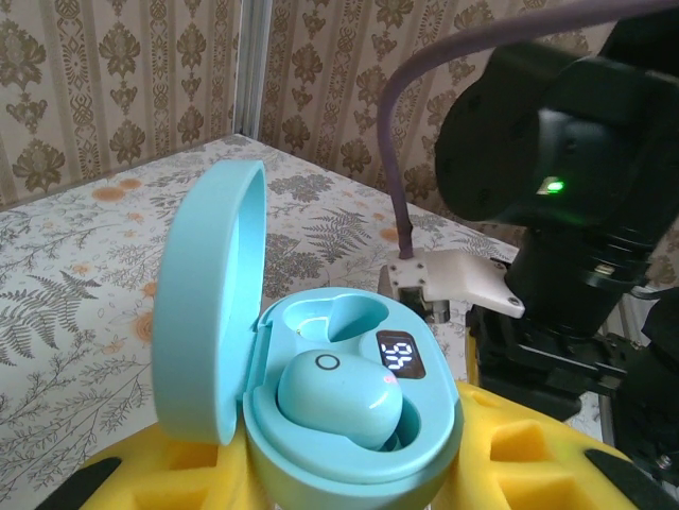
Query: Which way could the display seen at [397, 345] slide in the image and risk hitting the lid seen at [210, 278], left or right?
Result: Left.
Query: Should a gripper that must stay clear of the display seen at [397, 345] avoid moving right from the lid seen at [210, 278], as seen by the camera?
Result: Yes.
